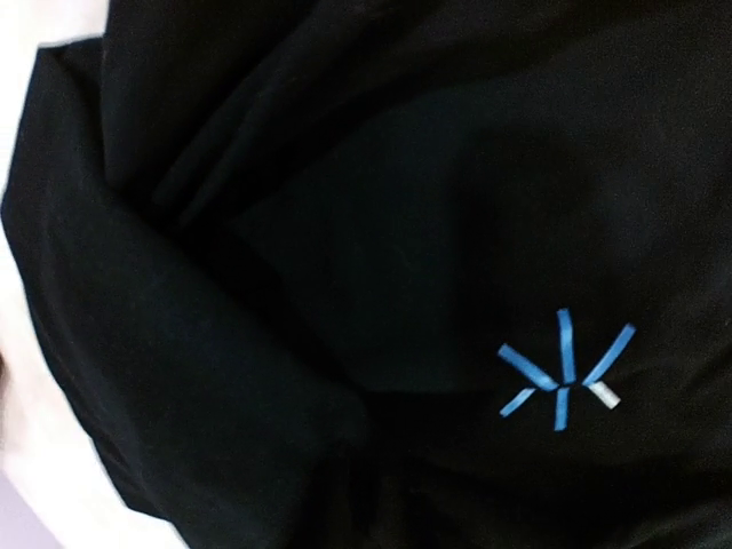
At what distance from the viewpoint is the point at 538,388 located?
3.94 inches

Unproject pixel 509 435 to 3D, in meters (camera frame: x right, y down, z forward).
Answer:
(0.045, 0.051, 0.106)

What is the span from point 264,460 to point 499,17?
127 mm

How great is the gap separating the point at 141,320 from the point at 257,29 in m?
0.08

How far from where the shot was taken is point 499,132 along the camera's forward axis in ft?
0.29

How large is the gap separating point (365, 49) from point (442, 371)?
86 mm

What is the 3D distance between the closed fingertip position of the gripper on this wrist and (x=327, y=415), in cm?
1.8

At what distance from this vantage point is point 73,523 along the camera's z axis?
237mm

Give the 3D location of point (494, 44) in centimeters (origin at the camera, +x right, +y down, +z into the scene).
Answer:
(3.2, -5.5, 8.1)

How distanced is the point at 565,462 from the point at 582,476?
1.0cm

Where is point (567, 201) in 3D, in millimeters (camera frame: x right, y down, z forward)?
(51, -17, 88)

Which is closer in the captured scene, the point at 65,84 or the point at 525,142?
the point at 525,142

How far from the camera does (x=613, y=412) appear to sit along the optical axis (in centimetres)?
9.8

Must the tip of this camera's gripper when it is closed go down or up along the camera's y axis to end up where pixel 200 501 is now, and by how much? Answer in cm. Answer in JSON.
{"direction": "down", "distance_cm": 1.9}

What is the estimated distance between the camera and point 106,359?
10.1cm

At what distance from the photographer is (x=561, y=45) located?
0.256 feet

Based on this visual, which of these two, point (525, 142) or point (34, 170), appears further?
point (34, 170)

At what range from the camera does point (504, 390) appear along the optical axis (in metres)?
0.10

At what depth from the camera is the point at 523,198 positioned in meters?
0.09

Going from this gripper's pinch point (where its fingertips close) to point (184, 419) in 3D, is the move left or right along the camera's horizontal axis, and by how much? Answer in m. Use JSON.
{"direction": "left", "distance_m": 0.051}

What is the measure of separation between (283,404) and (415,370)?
38 mm

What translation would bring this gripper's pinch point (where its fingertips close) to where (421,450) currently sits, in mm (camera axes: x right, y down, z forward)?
(18, 5, 20)

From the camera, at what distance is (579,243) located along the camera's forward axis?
0.09 metres

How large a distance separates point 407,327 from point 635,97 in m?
0.09
